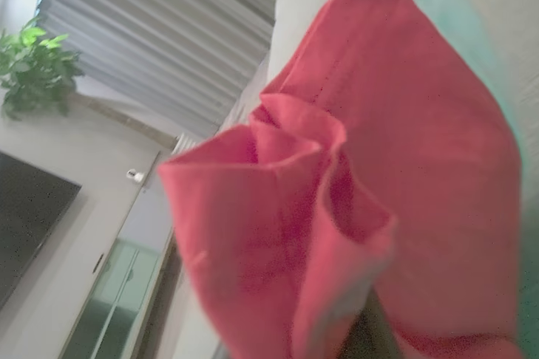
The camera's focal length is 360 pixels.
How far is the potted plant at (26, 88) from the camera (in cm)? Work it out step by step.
Physical size ≈ 73.7 cm
Opposite edges: (14, 119), (48, 39)
Apparent size = √((48 − 14)² + (119 − 39)²) = 87 px
Distance from the camera = focal length × physical size / apparent size = 360 × 73.7 / 87 = 305.0 cm
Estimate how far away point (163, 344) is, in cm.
209.9
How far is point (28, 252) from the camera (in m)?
2.260
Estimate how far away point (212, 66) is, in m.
3.870
